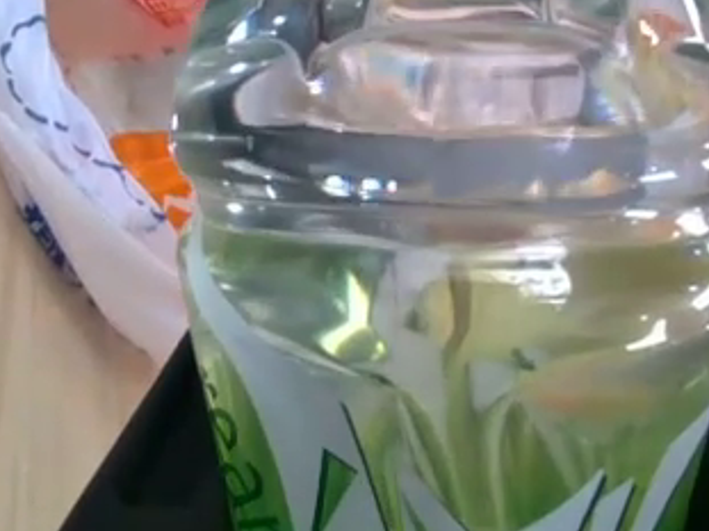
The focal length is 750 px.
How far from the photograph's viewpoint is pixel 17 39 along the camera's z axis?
252 mm

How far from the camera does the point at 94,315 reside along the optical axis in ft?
1.04

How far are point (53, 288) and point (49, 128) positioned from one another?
0.06 metres

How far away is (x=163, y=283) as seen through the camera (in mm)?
289

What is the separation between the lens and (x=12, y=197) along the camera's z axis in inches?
10.58

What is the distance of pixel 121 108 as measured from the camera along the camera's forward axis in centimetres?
37.6

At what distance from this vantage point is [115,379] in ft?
1.06

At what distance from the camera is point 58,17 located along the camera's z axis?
34.6cm

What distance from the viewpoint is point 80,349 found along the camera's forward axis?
295 mm

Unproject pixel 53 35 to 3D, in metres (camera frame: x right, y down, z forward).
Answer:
(-0.134, -0.103, 0.351)

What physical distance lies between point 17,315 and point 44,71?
3.19 inches

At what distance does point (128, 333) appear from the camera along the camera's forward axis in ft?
1.00

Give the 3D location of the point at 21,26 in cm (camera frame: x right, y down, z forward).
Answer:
(-10.8, -7.8, 25.6)

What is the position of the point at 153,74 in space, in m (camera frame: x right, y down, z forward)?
(-0.098, -0.095, 0.383)

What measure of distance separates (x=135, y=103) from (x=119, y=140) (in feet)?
0.19
